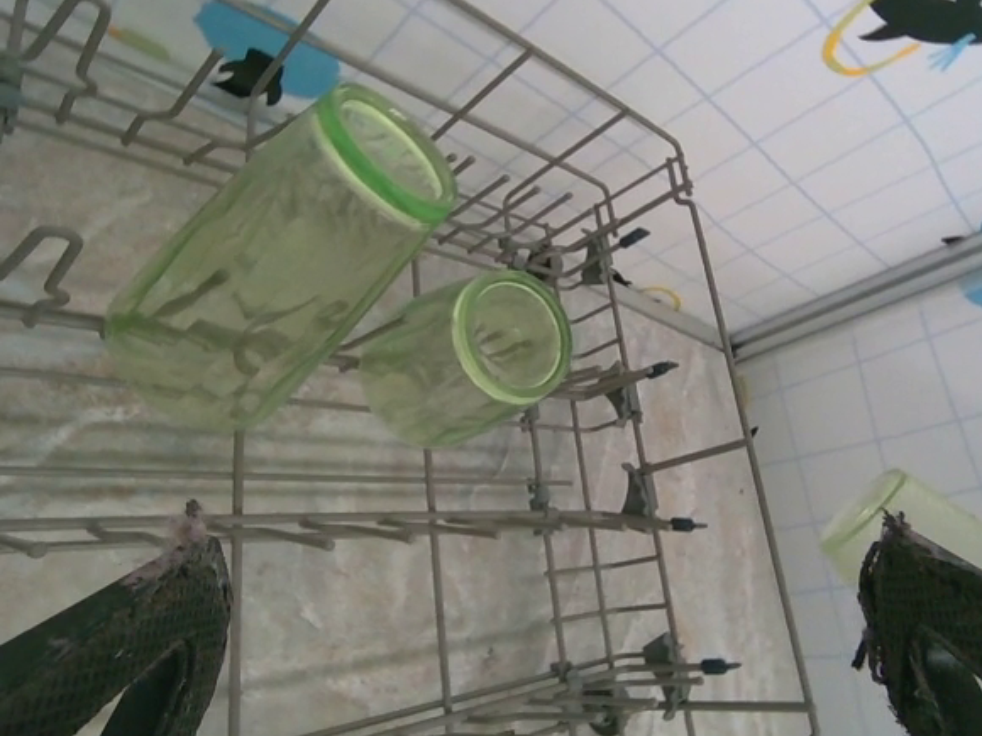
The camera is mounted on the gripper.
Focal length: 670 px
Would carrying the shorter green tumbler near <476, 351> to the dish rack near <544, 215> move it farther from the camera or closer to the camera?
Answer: Farther
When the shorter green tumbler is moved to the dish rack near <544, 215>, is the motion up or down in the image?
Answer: Up
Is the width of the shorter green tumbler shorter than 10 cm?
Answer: Yep
